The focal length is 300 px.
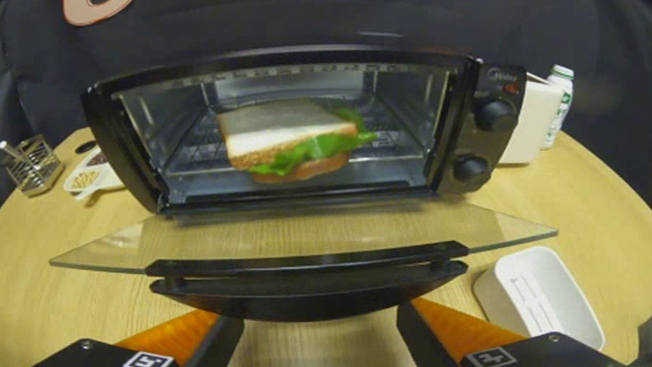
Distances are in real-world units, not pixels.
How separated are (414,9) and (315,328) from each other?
2.265 ft

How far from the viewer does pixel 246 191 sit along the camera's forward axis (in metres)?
0.308

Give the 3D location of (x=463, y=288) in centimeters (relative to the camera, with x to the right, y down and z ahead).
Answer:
(12.6, 10.8, 23.7)

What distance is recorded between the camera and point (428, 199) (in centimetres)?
31.9

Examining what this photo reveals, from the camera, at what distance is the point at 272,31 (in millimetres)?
566

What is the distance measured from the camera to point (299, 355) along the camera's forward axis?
190 millimetres

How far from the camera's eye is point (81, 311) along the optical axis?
0.652 ft

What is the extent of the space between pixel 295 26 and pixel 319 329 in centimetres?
63.1

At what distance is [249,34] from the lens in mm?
565

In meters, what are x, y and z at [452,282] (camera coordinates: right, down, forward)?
(0.118, 0.103, 0.245)

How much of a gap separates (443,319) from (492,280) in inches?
5.08

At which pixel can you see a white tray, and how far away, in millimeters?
[540,300], 206 millimeters

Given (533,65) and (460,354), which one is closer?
(460,354)

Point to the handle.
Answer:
(306,284)

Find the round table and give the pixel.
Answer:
[27, 289]

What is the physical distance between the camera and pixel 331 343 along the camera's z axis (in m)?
0.199

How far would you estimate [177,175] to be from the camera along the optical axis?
29.9 centimetres

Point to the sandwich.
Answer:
(292, 140)

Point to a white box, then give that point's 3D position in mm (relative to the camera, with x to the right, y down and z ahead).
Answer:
(534, 120), at (282, -103, 326)

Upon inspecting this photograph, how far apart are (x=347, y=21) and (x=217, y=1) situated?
28.7 cm

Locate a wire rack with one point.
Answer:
(33, 165)

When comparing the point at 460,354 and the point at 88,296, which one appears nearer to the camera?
the point at 460,354

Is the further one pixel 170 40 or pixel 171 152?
pixel 170 40
